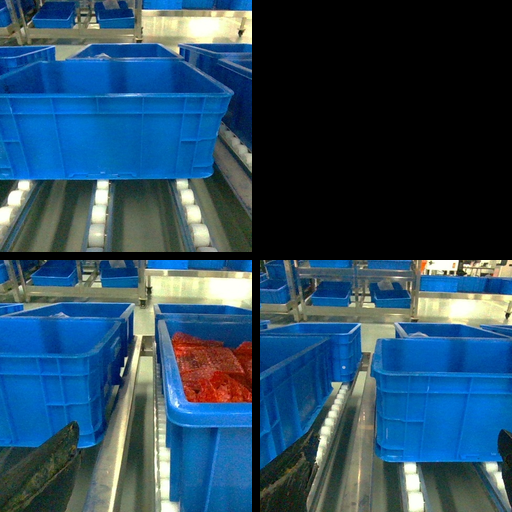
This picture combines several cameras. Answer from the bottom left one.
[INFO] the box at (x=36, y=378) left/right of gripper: Left
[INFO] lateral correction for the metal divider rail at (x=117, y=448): Left
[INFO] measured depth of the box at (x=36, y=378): 13.0 inches
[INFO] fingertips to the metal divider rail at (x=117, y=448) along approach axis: 7.2 inches
